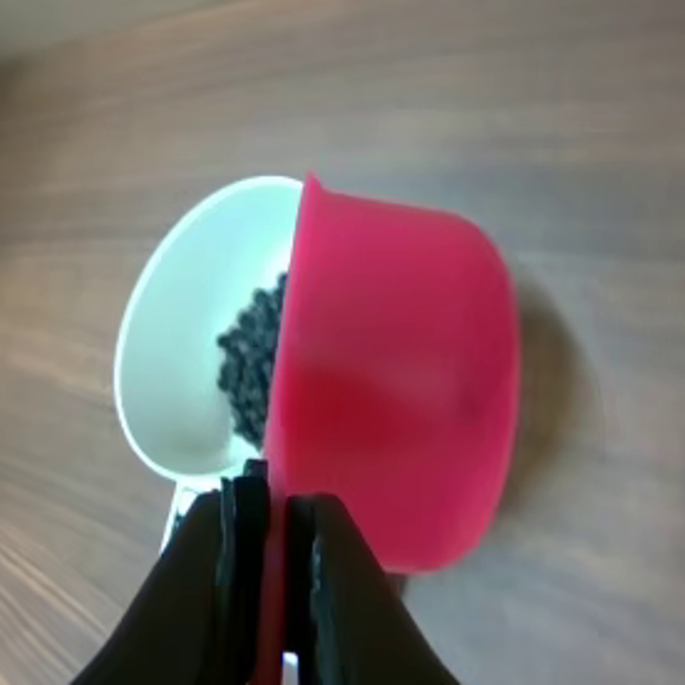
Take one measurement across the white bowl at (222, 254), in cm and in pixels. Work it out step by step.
True size: about 16.2 cm
Edge pixels: (174, 476), (222, 190)
Size in the image = sqrt((222 - 174)^2 + (476 - 190)^2) = 290 px
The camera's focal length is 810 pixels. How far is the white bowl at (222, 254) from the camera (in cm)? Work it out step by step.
Depth = focal length * true size / size in the image = 810 * 16.2 / 290 = 45.2 cm
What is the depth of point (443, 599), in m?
0.39
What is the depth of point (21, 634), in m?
0.59
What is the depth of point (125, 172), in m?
0.76
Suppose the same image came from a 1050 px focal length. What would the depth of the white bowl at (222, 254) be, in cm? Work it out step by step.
Depth = focal length * true size / size in the image = 1050 * 16.2 / 290 = 58.7 cm
